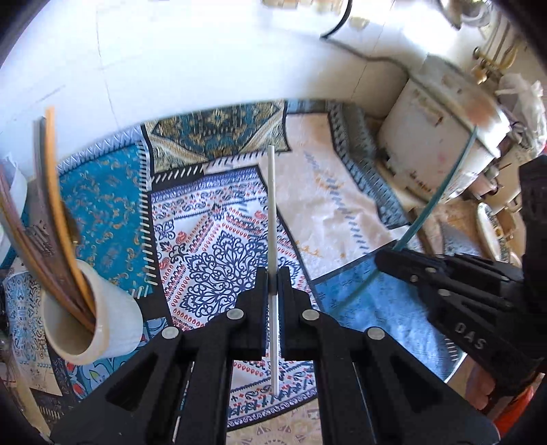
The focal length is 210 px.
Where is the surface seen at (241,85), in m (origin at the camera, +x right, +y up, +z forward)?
(-0.051, 0.210, 0.275)

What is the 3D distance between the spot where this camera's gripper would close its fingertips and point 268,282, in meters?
0.02

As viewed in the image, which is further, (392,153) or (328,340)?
(392,153)

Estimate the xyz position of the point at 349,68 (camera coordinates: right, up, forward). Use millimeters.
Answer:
(139, 278, 294)

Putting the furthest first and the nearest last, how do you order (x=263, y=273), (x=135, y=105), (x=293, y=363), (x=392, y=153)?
(x=392, y=153) > (x=135, y=105) > (x=293, y=363) > (x=263, y=273)

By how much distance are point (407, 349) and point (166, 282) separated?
1.097ft

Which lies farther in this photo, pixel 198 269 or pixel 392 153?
pixel 392 153

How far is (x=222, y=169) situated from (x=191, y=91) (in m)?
0.13

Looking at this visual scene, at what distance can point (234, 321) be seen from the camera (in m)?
0.07

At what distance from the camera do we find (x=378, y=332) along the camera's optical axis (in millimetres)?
63

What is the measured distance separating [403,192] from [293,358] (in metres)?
0.42

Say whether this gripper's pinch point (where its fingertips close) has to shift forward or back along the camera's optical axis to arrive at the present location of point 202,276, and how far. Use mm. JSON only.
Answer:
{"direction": "forward", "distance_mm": 95}

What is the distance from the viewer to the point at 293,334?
70 millimetres

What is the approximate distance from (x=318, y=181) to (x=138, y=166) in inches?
11.65

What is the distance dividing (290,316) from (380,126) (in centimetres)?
49.3

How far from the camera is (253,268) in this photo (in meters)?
0.24

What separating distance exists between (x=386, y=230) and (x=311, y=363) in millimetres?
224

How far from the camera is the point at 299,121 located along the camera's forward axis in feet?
1.18

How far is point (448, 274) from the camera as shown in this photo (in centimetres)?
10.5

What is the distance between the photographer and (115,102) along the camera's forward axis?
7.96 inches

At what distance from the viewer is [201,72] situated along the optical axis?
231mm

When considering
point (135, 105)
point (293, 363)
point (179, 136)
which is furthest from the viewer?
point (179, 136)

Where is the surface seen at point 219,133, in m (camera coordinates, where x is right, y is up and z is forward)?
(-0.092, 0.146, 0.324)

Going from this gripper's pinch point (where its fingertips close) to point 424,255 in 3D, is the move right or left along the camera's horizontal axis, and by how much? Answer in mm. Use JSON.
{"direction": "right", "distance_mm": 111}

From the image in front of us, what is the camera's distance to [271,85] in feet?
0.96

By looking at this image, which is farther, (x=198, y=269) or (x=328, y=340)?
(x=198, y=269)

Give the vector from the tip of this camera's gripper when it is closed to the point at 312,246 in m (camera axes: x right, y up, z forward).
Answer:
(0.050, 0.001, 0.138)
